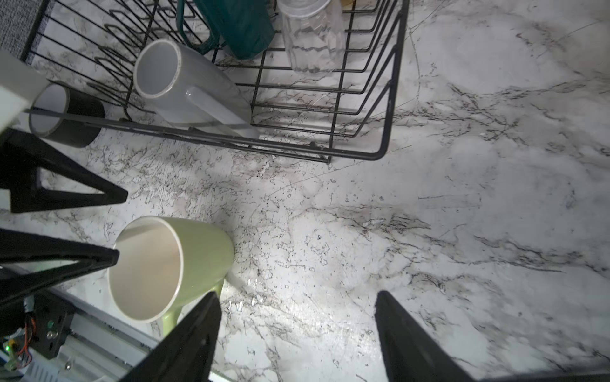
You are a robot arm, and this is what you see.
What move in the plane perpendicular to the gripper's axis makes the tool tip face the dark teal mug head-on? No need to be exact.
Answer: left 7 centimetres; up 13 centimetres
Which way in the onboard image, up or down, gets the tool pointing at the dish rack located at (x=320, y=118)?
Answer: up
Left/right offset of the dish rack with respect to the end effector? No need to be exact.
Answer: right 3 centimetres
What is the depth gap between the gripper fingertips and the dark teal mug, along the approach direction only? No need to be exact.
Answer: 22 centimetres
Quick one: depth of the dish rack? No need to be exact.
Answer: 28 centimetres
